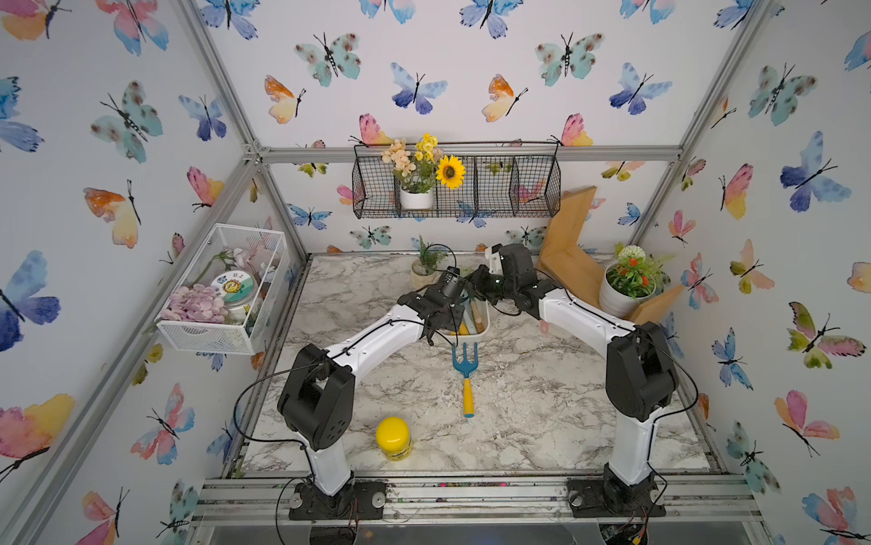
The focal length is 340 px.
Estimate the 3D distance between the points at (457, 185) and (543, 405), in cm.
60.3
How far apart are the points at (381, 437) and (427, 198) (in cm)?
60.1
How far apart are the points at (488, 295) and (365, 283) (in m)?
0.51
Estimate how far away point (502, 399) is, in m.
0.90
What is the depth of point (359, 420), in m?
0.87
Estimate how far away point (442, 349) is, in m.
1.00
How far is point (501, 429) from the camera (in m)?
0.86
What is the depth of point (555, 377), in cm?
94.5
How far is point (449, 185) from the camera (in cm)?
82.5
